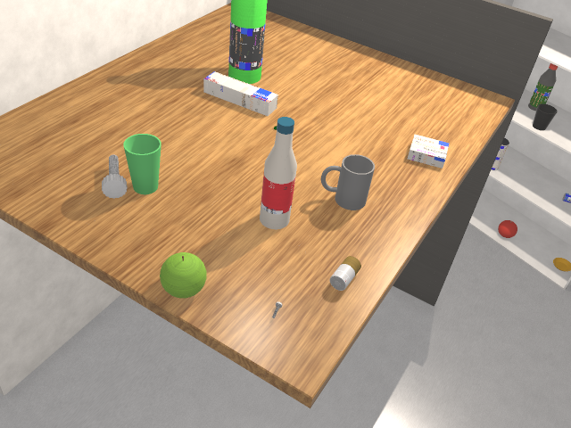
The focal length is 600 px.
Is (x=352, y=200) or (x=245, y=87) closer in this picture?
(x=352, y=200)

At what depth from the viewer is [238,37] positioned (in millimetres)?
1490

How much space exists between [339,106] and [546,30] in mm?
559

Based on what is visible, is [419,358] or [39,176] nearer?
[39,176]

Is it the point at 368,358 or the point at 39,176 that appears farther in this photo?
the point at 368,358

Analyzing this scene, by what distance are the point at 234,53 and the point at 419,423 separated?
1.255 meters

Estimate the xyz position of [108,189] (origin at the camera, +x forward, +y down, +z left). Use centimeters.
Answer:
(116.9, -4.8, 34.8)

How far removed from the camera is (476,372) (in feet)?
6.691

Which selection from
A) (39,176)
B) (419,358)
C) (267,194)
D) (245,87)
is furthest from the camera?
(419,358)

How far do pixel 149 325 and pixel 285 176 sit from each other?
116.8 centimetres

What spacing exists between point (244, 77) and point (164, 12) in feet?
1.142

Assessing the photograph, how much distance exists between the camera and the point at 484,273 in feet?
7.876

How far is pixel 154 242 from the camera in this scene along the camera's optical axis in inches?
43.66

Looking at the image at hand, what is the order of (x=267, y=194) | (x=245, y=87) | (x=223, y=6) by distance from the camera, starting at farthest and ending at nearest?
(x=223, y=6)
(x=245, y=87)
(x=267, y=194)

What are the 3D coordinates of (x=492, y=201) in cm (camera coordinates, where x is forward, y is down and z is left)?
(274.2, -5.6, -95.2)

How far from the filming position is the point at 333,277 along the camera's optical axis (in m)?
1.053

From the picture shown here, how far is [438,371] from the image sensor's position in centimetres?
202.7

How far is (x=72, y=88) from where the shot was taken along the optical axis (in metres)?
1.472

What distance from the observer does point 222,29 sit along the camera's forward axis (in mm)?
1798

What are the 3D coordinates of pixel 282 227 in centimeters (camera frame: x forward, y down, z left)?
(117.0, 2.7, 0.6)

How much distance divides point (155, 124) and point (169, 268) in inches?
20.72

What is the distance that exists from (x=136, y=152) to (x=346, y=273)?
19.16 inches

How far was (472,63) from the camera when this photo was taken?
65.50 inches
